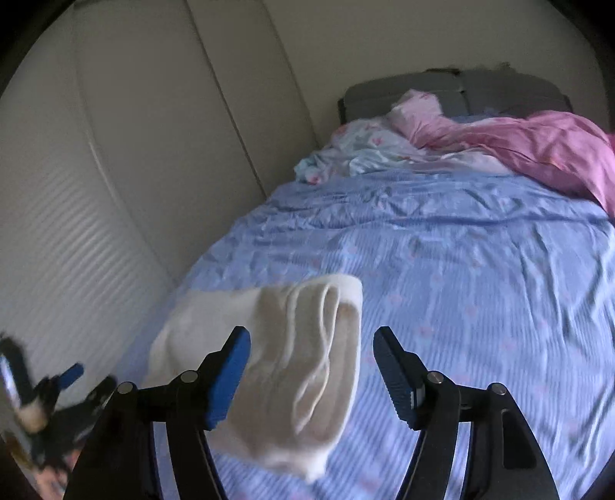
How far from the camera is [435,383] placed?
6.5cm

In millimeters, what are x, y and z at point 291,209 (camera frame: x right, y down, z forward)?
(-50, -145, 612)

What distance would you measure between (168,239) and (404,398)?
3.944ft

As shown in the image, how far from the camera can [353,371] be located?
0.188 meters

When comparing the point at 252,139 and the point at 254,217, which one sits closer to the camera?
the point at 254,217

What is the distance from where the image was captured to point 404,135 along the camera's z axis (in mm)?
716

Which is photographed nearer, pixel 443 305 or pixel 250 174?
pixel 443 305

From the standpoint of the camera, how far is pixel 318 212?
0.519 meters

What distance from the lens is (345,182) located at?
0.659 metres

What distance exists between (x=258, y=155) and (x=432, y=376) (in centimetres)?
164.3

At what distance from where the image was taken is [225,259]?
21.14 inches

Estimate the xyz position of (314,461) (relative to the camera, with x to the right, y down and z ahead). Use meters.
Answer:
(0.003, 0.155, 0.138)

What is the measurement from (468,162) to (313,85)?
1.837m

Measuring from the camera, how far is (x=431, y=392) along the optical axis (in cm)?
6.3

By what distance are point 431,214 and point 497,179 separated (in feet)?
0.689

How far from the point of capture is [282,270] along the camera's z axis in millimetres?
424

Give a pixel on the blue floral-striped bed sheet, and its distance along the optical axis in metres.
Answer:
[480, 269], 0.263 metres

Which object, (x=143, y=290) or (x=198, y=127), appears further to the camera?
(x=198, y=127)
